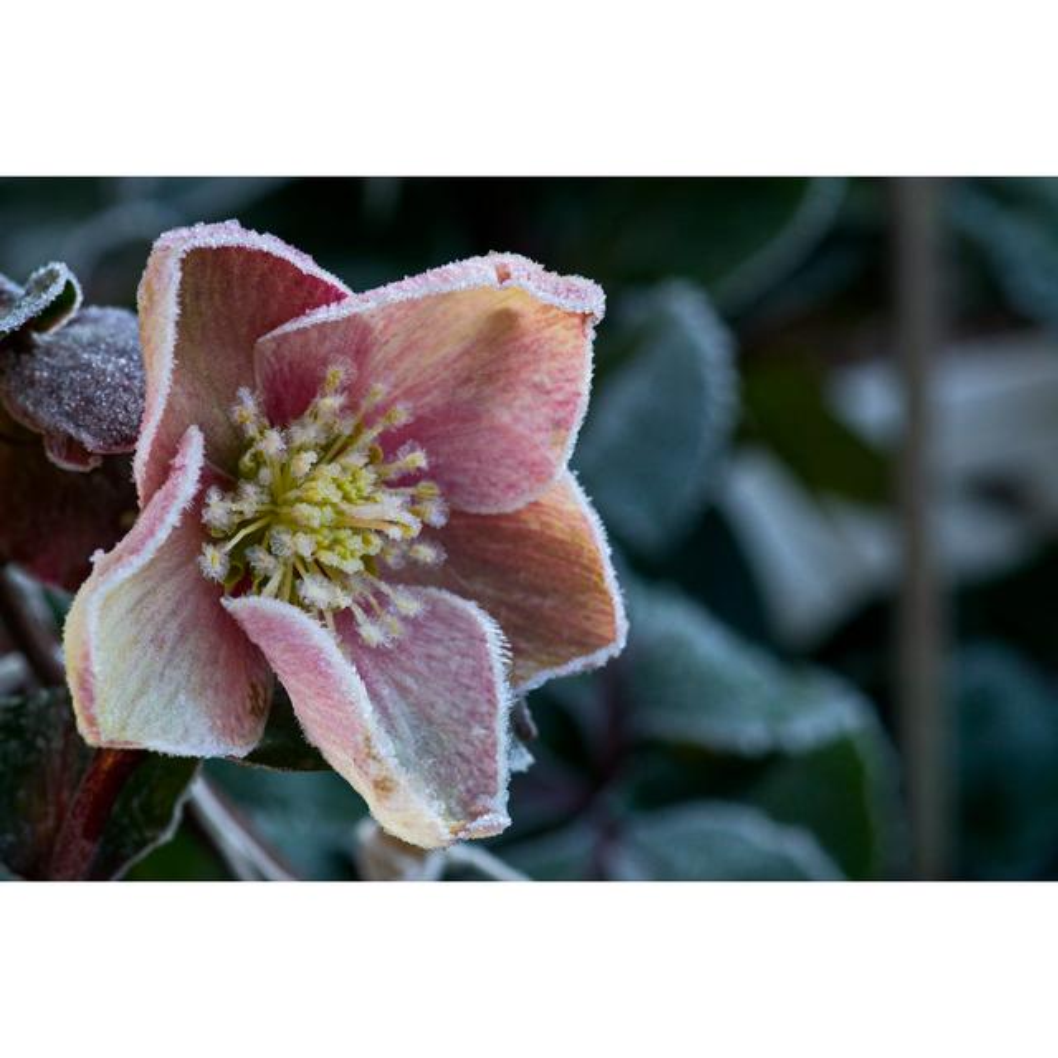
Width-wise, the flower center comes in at 1.0 inches.
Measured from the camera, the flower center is 10.2 inches away.
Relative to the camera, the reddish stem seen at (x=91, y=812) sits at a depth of 10.2 inches.
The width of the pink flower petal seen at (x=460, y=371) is 1.3 inches.
